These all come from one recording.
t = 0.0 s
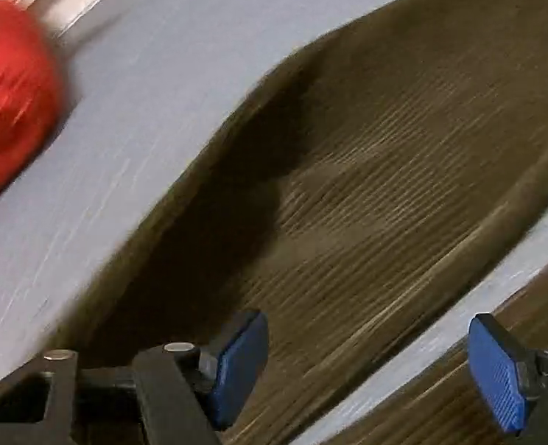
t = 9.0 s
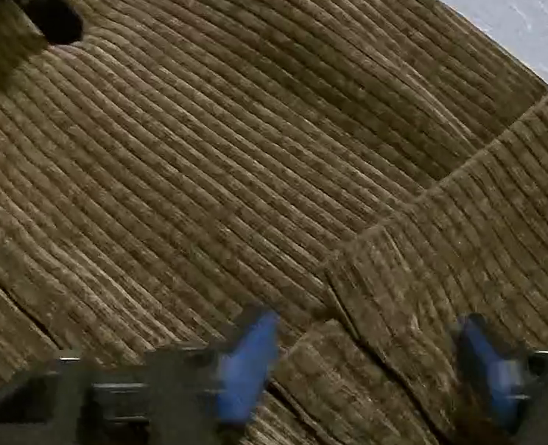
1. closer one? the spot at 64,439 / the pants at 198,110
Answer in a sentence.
The nearer to the camera, of the spot at 64,439 and the pants at 198,110, is the spot at 64,439.
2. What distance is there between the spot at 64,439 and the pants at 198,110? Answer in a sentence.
From the spot at 64,439 to the pants at 198,110 it is 0.16 m.
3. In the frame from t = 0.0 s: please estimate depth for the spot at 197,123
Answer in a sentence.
Seen from the camera, the spot at 197,123 lies at a depth of 0.55 m.
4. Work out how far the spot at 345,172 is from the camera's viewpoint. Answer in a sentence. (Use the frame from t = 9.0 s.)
The distance from the camera to the spot at 345,172 is 0.20 m.
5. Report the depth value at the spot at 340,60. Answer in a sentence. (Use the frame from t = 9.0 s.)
Looking through the camera, the spot at 340,60 is about 0.21 m away.
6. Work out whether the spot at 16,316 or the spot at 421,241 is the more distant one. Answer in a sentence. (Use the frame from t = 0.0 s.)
Seen from the camera, of the spot at 16,316 and the spot at 421,241 the further one is the spot at 16,316.
